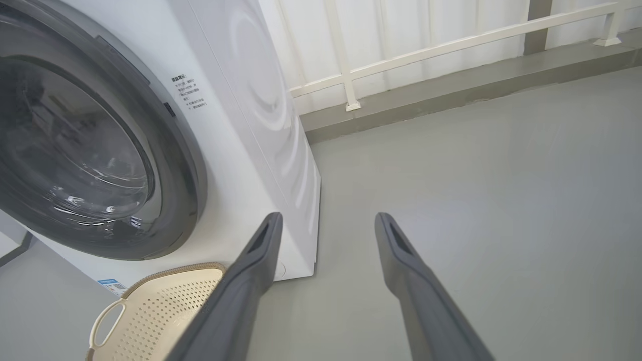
Could you estimate how far the white railing at x=451, y=44 is from the camera? Answer in centimeters.
=> 104.2
how far is the white railing at x=451, y=44 from the point at x=206, y=277 in real life
Answer in centimeters.
=> 125.5
What depth does the camera see the point at x=299, y=21 at? Answer in centimeters.
=> 100.5
